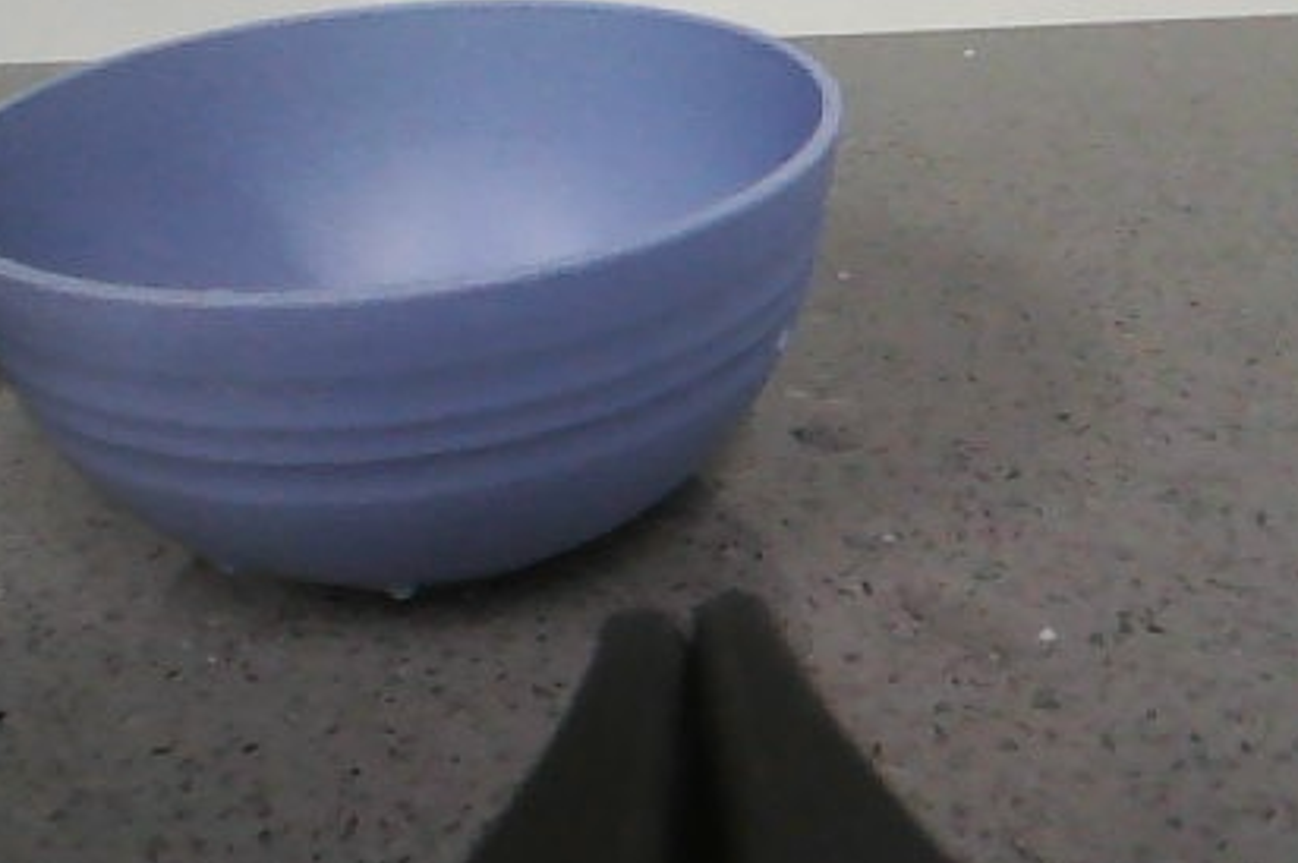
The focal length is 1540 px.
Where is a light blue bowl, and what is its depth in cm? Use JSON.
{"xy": [382, 297], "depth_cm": 19.1}
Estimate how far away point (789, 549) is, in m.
0.266
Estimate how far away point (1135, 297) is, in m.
0.353
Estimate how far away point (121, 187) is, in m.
0.296
